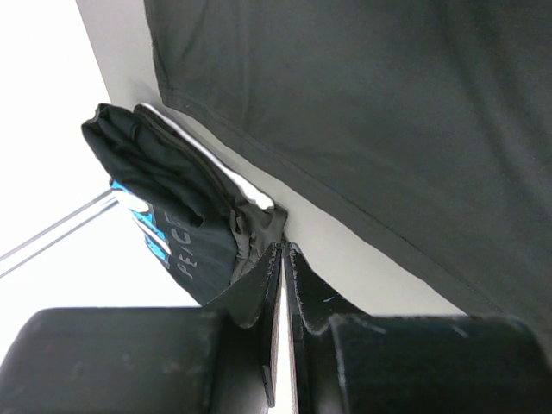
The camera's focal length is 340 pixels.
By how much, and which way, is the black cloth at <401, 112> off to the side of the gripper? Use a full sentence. Seen from the wrist camera, the black cloth at <401, 112> is offset from the fingertips by 2.5in to the right.
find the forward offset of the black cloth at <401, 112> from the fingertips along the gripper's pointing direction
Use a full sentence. To be level with the black cloth at <401, 112>, the gripper must still advance 2.9in.
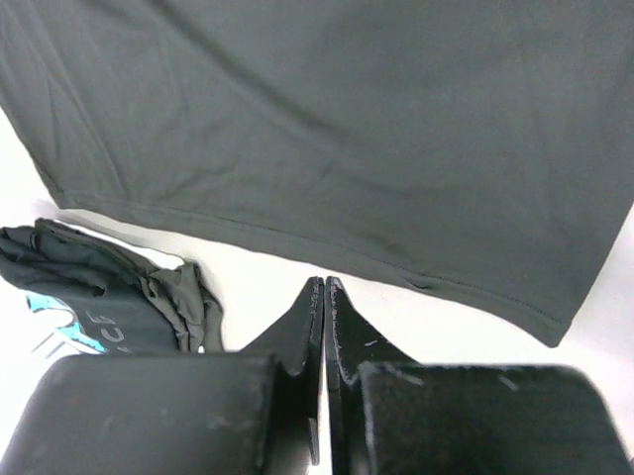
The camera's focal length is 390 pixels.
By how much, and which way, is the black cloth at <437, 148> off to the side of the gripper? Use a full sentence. Seen from the wrist camera, the black cloth at <437, 148> is offset from the fingertips by 2.3in to the right.
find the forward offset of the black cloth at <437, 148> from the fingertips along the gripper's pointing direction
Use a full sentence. To be level with the black cloth at <437, 148>, the gripper must still advance 3.4in.
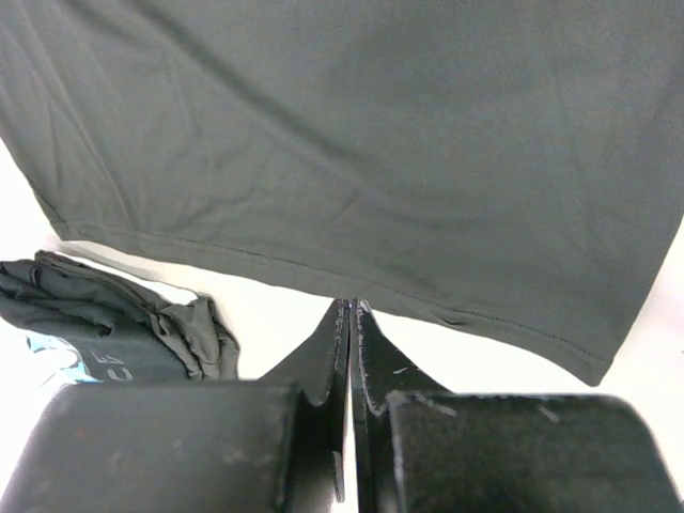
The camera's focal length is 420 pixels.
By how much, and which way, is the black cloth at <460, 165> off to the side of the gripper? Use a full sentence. Seen from the wrist camera, the black cloth at <460, 165> is offset from the fingertips by 2.1in to the right.
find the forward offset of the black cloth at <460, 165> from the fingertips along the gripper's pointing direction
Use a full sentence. To be level with the black cloth at <460, 165>, the gripper must still advance 3.4in.
